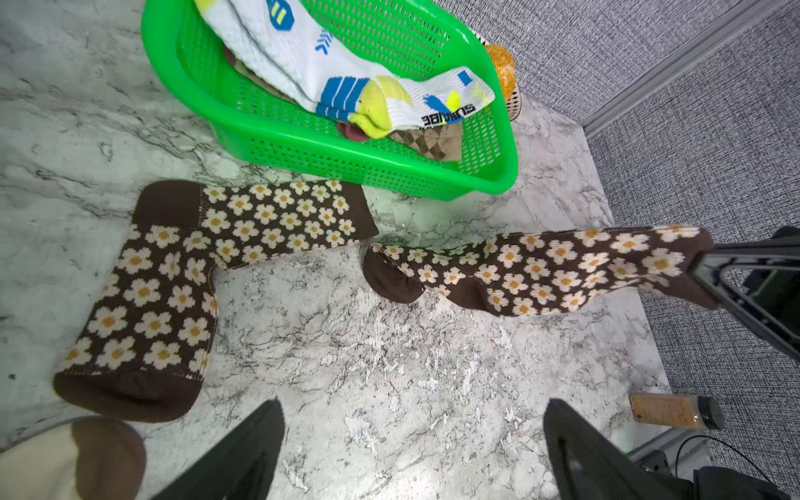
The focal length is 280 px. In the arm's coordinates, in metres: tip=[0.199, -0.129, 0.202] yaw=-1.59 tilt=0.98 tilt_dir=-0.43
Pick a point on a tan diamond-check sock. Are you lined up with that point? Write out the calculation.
Tan diamond-check sock: at (432, 142)
Spot straight below the gripper: (298, 392)
Offset right in the image ~ 0.143 m
Offset up in the image ~ 0.314 m
Image right, in the arm's axes = (cos(yaw), sin(yaw)) = (cos(-1.59), sin(-1.59)) = (-0.019, -1.000)
Image up, in the arm's axes = (-sin(yaw), cos(yaw)) = (1.000, -0.019)
Move = offset right * image right + offset up * image up = 0.143 * (-0.019, -1.000) + 0.314 * (1.000, -0.019) = (0.311, -0.149) m
New position = tip + move = (0.199, -0.129) + (0.311, -0.149) = (0.510, -0.278) m
Length of the move = sqrt(0.311**2 + (-0.149)**2) = 0.345 m
Lined up (within 0.02 m)? 0.345 >= 0.02, so no
